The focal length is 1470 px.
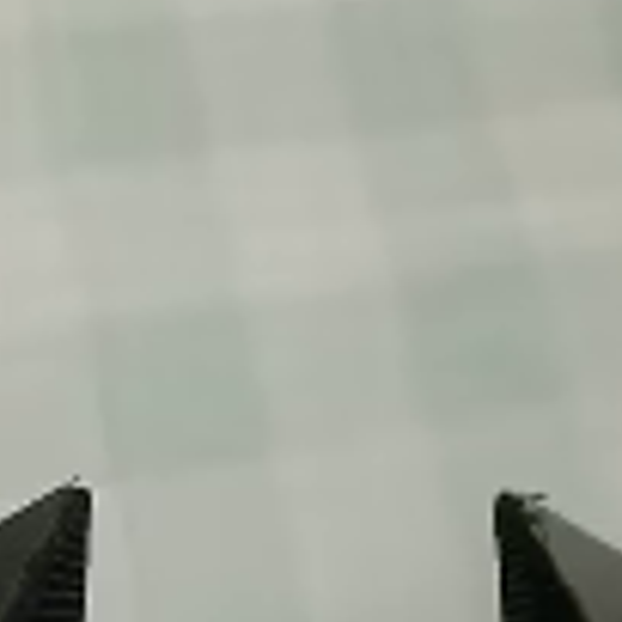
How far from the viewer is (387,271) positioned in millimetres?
369

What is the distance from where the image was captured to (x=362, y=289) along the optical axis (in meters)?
0.367

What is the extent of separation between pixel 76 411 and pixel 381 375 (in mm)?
75

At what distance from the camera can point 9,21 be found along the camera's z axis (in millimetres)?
369

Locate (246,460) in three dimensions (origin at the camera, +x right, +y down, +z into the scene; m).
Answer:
(-0.015, 0.036, 0.349)

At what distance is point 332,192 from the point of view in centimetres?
37.3

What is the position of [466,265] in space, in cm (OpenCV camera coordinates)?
(4.0, -1.2, 37.4)

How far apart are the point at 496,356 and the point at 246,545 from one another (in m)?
0.079

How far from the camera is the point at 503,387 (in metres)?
0.366

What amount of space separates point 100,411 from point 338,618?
0.243 feet

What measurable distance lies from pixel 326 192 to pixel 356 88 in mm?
31

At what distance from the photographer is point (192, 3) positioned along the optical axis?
14.97 inches

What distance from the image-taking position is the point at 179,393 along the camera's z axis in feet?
1.151

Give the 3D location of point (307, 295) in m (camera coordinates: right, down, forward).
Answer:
(-0.001, -0.004, 0.364)

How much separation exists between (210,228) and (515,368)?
0.276 feet

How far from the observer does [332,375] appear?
14.14 inches

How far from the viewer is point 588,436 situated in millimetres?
366

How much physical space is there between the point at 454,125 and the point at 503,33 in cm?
3.1
